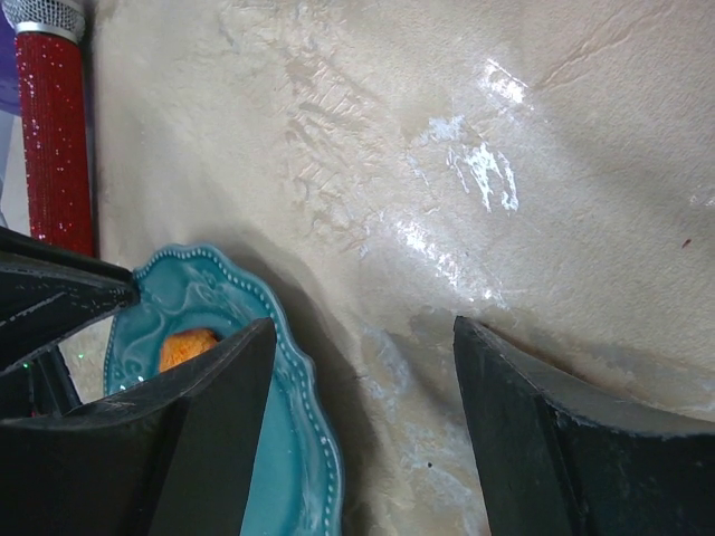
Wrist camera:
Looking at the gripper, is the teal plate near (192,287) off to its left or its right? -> left
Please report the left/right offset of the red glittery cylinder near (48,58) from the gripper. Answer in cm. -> 22.4 to the left
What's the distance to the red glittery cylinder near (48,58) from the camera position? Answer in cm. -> 30.7
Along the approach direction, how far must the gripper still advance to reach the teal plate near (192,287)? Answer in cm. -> 5.7
